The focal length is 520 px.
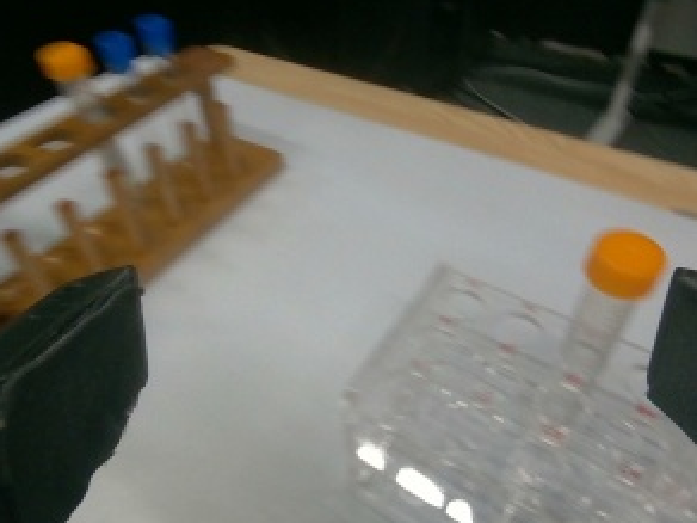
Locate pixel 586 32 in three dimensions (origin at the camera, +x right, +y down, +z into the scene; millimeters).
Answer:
(890, -859, 1936)

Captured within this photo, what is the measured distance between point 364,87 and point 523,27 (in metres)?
1.794

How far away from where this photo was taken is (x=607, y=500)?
0.153 meters

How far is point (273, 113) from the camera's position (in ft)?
1.532

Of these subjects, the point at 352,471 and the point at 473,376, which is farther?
the point at 352,471

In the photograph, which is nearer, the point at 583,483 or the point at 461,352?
the point at 583,483

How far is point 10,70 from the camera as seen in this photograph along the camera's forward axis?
863 millimetres

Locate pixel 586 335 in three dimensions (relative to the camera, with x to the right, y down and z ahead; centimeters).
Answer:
(8.1, 2.5, 17.8)

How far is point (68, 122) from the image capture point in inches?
11.46

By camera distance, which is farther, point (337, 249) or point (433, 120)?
point (433, 120)

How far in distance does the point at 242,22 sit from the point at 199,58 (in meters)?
1.281

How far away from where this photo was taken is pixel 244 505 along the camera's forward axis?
22.2 centimetres

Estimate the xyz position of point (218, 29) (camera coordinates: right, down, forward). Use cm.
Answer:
(-36.1, -64.4, 142.6)

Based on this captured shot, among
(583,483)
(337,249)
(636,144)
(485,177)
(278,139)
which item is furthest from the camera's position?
(636,144)

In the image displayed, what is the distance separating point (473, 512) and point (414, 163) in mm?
261

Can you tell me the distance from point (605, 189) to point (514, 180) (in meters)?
0.081

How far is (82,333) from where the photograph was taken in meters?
0.067

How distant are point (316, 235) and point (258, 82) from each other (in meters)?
0.291

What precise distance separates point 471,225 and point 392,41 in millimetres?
1321

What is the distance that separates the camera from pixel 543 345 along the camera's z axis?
195mm

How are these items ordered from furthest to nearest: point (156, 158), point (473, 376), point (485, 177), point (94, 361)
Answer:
point (485, 177), point (156, 158), point (473, 376), point (94, 361)

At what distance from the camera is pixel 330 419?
0.251m

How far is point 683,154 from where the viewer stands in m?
1.485
